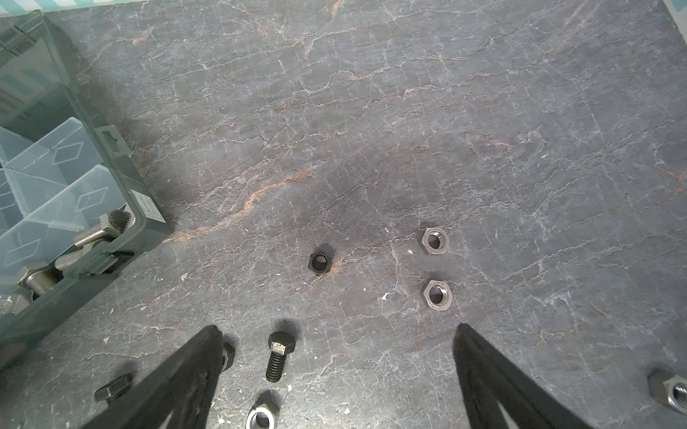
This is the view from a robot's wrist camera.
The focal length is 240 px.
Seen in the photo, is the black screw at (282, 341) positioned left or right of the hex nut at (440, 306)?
Left.
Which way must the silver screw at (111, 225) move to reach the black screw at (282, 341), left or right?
Right.
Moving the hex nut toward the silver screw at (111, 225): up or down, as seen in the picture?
Up.
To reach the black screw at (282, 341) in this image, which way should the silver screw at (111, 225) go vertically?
Down.
